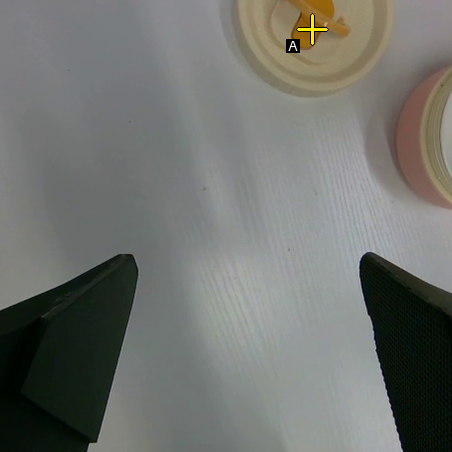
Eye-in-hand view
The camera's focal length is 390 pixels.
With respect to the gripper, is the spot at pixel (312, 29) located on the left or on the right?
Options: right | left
right
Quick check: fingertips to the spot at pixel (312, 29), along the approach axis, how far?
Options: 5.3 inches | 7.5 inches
7.5 inches
